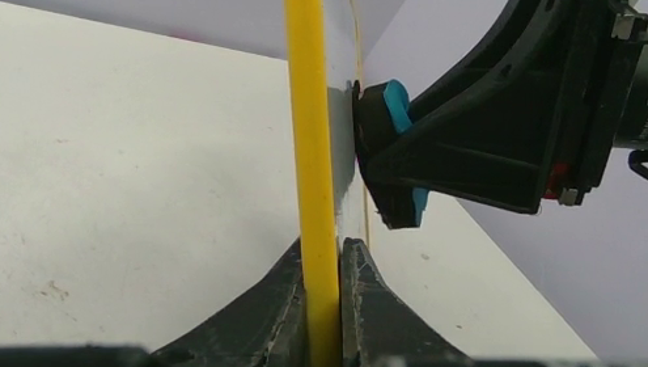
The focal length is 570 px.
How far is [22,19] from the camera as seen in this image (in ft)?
1.858

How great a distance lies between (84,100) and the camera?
521 mm

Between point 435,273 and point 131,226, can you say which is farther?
point 435,273

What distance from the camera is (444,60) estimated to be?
0.874 meters

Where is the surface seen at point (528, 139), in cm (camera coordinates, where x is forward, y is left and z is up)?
(23.8, -8.8, 1.9)

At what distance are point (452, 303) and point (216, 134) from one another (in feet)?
1.005

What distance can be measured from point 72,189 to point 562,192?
1.144ft

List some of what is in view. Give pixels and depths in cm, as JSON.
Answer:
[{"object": "eraser", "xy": [396, 112], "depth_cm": 26.1}]

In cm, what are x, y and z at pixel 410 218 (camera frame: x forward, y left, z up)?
(27.5, -4.2, -1.7)

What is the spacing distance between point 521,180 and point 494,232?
0.598 m

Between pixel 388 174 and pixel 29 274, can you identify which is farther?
pixel 29 274

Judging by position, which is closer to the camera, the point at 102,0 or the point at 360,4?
the point at 102,0

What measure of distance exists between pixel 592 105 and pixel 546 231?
22.95 inches

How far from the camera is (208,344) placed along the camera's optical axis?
0.079 metres

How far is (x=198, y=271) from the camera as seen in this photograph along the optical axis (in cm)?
43.9

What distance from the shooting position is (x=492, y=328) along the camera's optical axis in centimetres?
60.7

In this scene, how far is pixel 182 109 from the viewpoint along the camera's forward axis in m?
0.598

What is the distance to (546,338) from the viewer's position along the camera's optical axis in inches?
25.63
